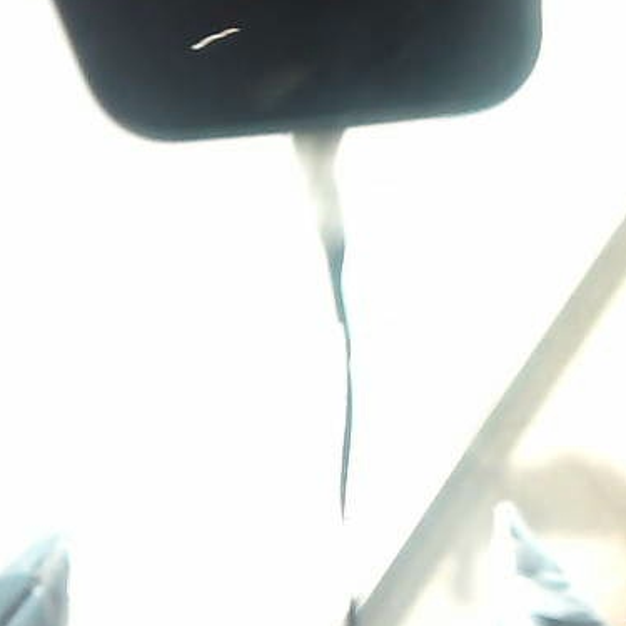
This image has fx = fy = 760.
With respect to the gripper tips, the lateral displacement of the phone at 416,5 is three centimetres to the right.
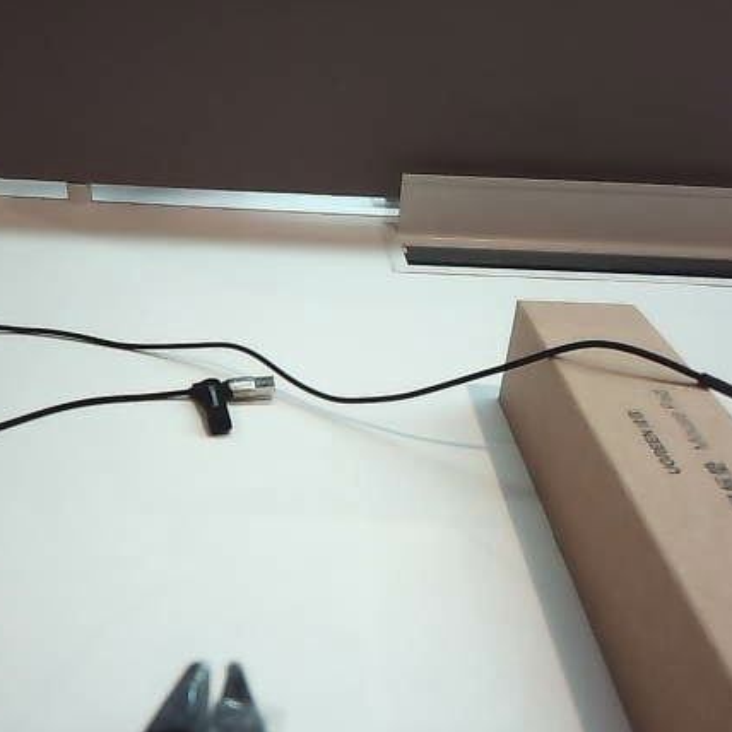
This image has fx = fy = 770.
With respect to the gripper tips, the lateral displacement of the cardboard box at 693,548 is fourteen centimetres to the right.
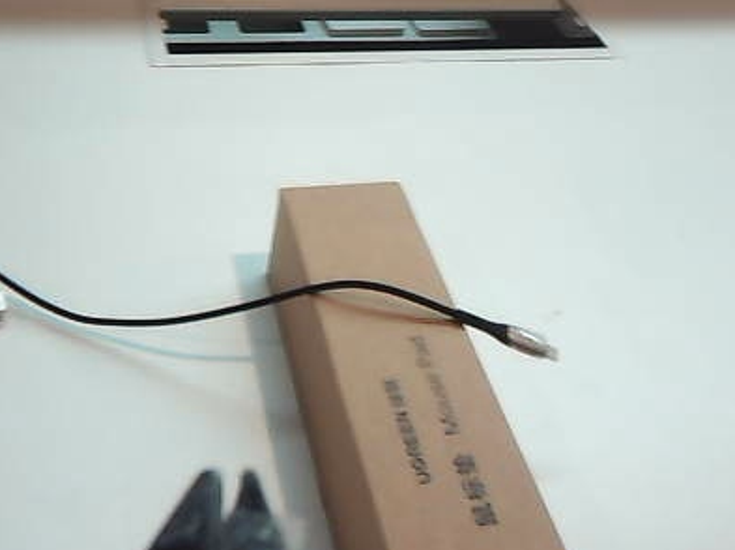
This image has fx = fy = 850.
With respect to the gripper tips, the lateral displacement of the cardboard box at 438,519 is five centimetres to the right.
